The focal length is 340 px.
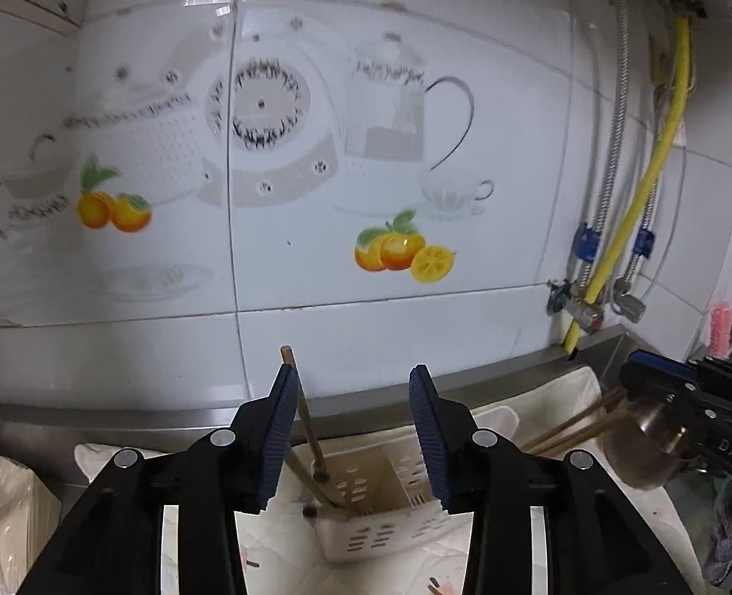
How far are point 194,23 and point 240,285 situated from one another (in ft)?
0.685

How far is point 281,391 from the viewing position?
10.3 centimetres

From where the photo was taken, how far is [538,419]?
0.439m

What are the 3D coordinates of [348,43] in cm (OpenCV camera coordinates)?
(-1.1, -18.3, 19.2)

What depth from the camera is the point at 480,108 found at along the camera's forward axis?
0.247 meters

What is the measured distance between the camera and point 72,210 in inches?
6.94

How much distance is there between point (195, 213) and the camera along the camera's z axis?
21.7cm

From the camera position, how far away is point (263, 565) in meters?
0.248

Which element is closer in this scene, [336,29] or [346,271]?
[336,29]

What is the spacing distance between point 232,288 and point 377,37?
0.228m

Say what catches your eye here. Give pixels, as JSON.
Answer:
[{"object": "white slotted utensil holder", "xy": [383, 504]}]

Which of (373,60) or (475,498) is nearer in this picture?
(475,498)

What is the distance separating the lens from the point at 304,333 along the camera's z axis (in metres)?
0.299

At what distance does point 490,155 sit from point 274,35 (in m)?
0.208

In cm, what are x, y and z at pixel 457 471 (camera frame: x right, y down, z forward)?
(2.4, 4.4, 7.5)

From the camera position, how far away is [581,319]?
0.348 m

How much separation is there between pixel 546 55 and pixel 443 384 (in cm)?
38.3

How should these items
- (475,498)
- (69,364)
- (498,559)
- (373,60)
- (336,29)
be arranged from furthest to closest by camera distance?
(69,364)
(373,60)
(336,29)
(475,498)
(498,559)
